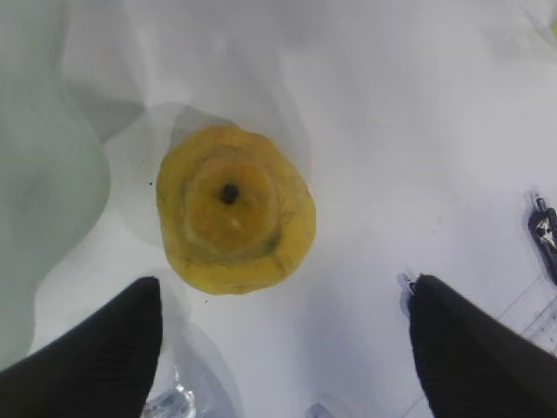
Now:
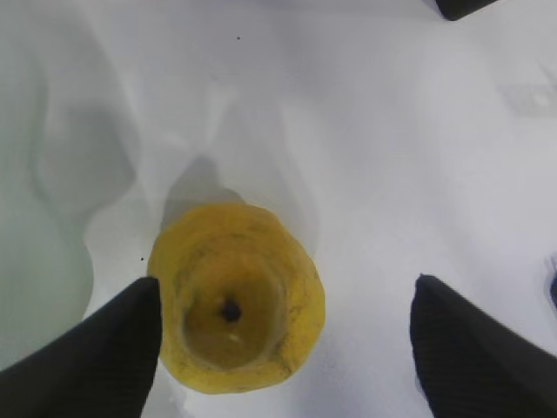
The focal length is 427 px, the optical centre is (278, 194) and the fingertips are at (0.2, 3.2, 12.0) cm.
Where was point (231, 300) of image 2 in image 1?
[230, 184]
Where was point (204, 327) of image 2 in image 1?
[207, 210]
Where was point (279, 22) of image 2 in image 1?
out of view
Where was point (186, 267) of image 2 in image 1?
[191, 173]
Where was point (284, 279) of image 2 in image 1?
[277, 184]
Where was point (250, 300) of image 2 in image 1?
[247, 187]
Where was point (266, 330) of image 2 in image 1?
[262, 216]
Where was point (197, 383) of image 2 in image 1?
[201, 279]
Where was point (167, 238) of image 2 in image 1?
[173, 155]
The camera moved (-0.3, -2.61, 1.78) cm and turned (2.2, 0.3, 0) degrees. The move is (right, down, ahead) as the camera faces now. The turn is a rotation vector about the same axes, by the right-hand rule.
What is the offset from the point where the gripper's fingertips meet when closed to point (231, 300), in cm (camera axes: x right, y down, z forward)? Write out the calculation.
Match in image 1: (230, 184)
Lens distortion: small
Without the rotation = (230, 184) rotated by (-2.2, -0.3, 0) degrees = (228, 200)
Parallax in y = 200 − 300 = -100 px
Pixels from centre = 200 − 194 = 6 px
Depth = (focal length × move down − pixels from centre × move ahead) / parallax = (427 × (-2.61) − 6 × 1.78) / (-100) = (-1114.47 − 10.68) / (-100) = -1125.15 / (-100) = 11.3 cm
Right of the camera = (x − centre x) × depth / focal length = (231 − 278) × 11.3 / 427 = -1.2 cm
Down from the camera = (y − centre y) × depth / focal length = (300 − 194) × 11.3 / 427 = 2.8 cm
From the fingertips = (right, down, depth) − fingertips = (-1.2, 2.8, 11.3) − (0.2, 3.2, 12.0) = (-1.4, -0.4, -0.7) cm
Is that point where the fingertips would close? yes
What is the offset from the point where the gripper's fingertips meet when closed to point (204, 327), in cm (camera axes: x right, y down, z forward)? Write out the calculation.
Match in image 1: (207, 210)
Lens distortion: small
Without the rotation = (207, 210) rotated by (-2.2, -0.3, 0) degrees = (205, 226)
Parallax in y = 226 − 327 = -101 px
Pixels from centre = 226 − 194 = 32 px
Depth = (focal length × move down − pixels from centre × move ahead) / parallax = (427 × (-2.61) − 32 × 1.78) / (-101) = (-1114.47 − 56.96) / (-101) = -1171.43 / (-101) = 11.6 cm
Right of the camera = (x − centre x) × depth / focal length = (204 − 278) × 11.6 / 427 = -2.0 cm
Down from the camera = (y − centre y) × depth / focal length = (327 − 194) × 11.6 / 427 = 3.6 cm
From the fingertips = (right, down, depth) − fingertips = (-2.0, 3.6, 11.6) − (0.2, 3.2, 12.0) = (-2.2, 0.4, -0.4) cm
Is that point where the fingertips would close? maybe
